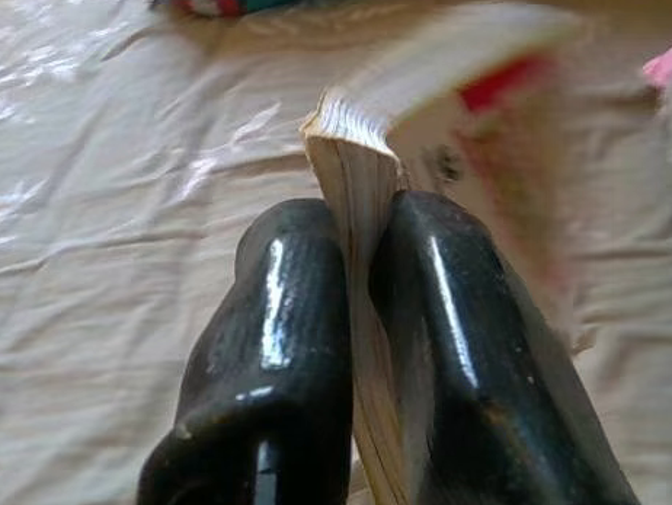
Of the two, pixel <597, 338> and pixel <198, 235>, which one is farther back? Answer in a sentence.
It would be pixel <198, 235>.
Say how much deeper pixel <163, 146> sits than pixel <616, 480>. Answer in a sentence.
It's 505 millimetres farther away.
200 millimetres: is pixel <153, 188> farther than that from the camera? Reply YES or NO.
YES
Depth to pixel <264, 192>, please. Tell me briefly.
Roughly 519 millimetres from the viewpoint.
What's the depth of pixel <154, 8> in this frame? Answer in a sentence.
It's roughly 739 millimetres from the lens.
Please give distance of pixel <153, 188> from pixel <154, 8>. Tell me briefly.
About 330 millimetres.
